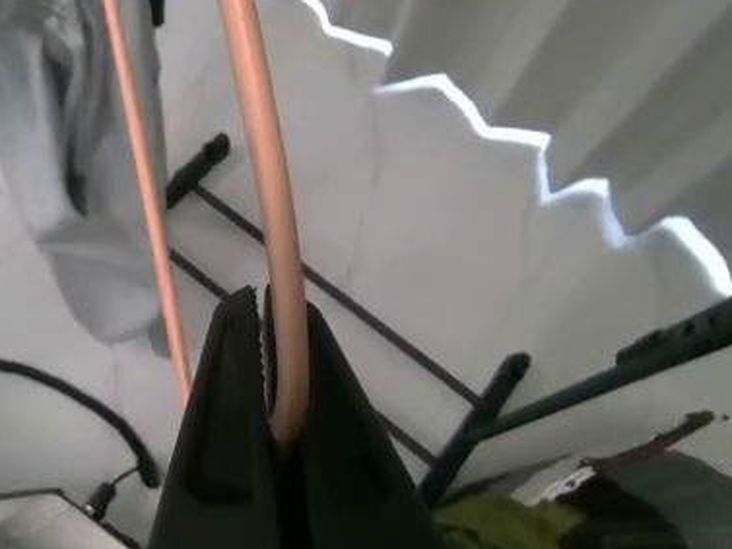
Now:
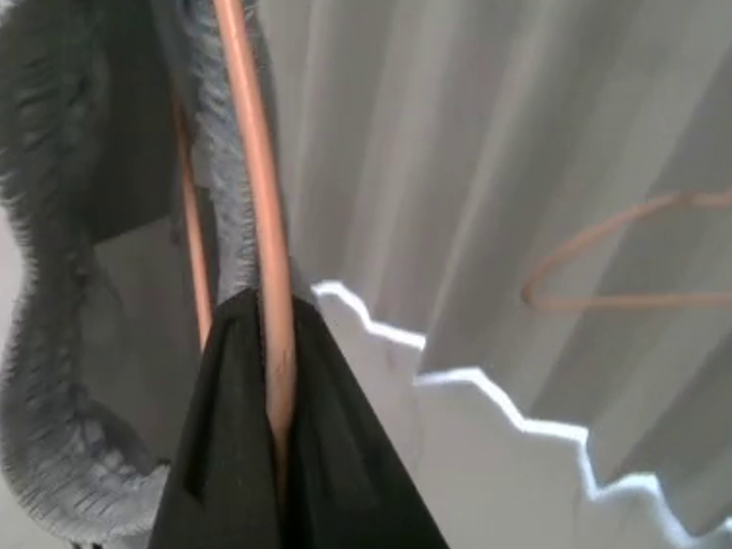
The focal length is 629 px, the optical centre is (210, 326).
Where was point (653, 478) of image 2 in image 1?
[604, 181]
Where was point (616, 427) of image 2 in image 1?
[577, 132]
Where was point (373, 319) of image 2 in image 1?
[333, 22]
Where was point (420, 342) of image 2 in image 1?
[385, 48]
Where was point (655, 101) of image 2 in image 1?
out of view
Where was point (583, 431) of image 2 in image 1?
[545, 137]
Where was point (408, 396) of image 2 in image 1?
[369, 107]
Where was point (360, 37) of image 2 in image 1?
out of view
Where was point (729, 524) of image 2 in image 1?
[664, 223]
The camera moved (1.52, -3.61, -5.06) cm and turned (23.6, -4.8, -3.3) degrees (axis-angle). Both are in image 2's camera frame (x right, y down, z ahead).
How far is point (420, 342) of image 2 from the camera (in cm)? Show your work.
Match in image 1: (385, 48)
Lens distortion: small
With the camera's turn undone = (385, 48) rotated by (-23.6, 4.8, 3.3) degrees = (434, 331)
Shift in x = 434 - 420 = 14 px
Pixels from centre = 434 - 210 = 224 px
Depth = (focal length * move right - pixels from centre * move ahead) / shift = (629 * 1.52 - 224 * (-5.06)) / 14 = (956.08 - (-1133.44)) / 14 = 2089.52 / 14 = 149.3 cm
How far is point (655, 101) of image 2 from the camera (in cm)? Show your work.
Match in image 1: out of view, so can't triangulate
Depth by eye: about 91.8 cm
